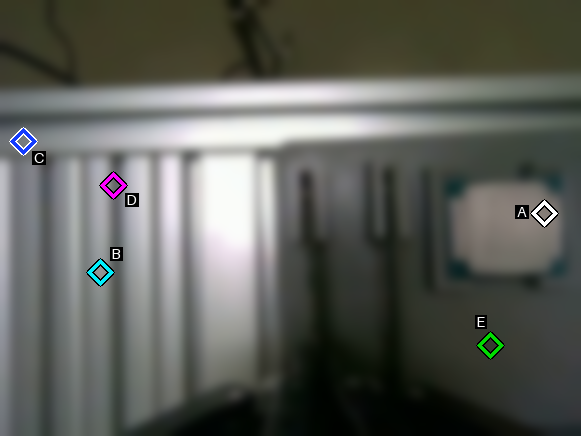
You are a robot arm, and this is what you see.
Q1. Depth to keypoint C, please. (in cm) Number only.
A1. 19.4

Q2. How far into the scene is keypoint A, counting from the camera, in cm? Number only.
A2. 15.7

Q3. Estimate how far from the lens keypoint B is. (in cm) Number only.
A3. 19.3

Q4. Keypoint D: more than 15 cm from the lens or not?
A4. Yes.

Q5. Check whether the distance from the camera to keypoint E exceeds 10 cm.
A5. Yes.

